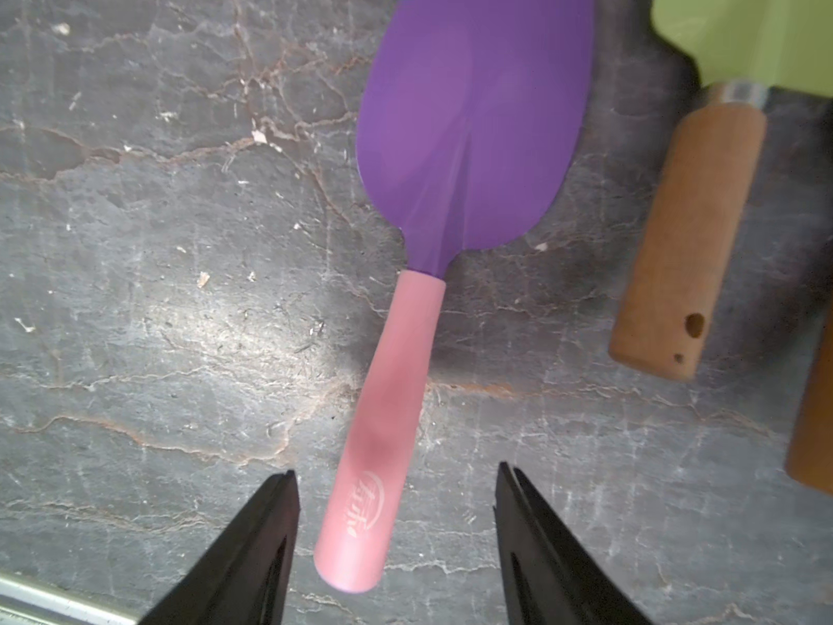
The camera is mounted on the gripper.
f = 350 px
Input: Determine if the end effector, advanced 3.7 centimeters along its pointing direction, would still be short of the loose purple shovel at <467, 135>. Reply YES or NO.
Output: YES
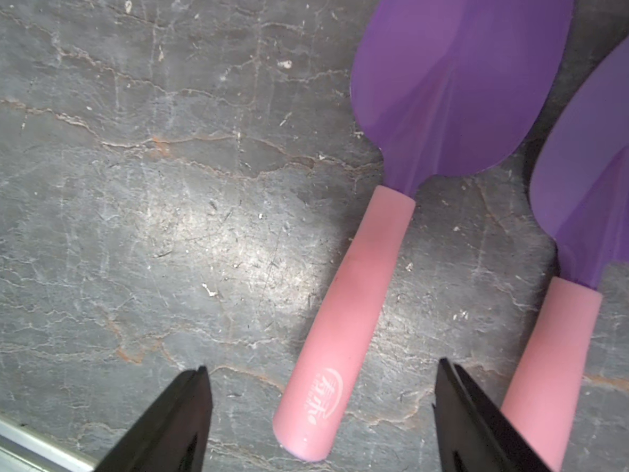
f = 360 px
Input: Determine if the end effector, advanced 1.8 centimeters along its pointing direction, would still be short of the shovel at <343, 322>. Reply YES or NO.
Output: YES
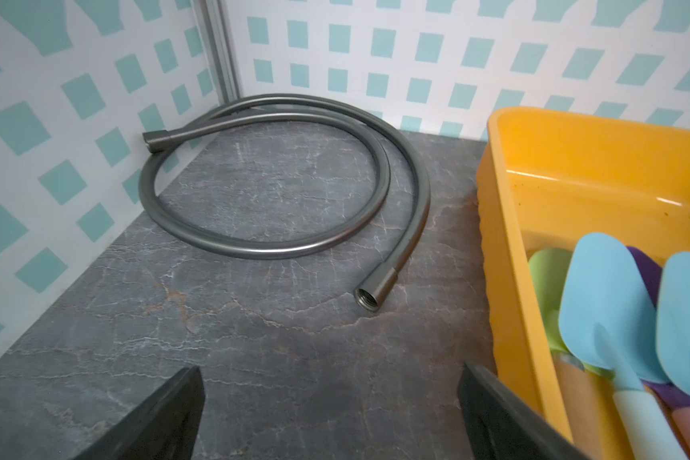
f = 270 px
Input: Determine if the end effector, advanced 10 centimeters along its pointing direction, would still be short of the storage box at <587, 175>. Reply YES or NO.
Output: YES
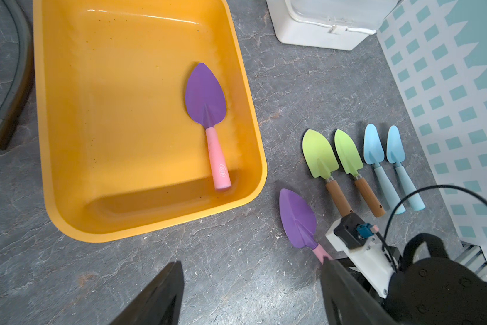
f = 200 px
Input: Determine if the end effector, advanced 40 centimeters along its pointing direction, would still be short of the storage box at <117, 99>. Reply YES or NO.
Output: NO
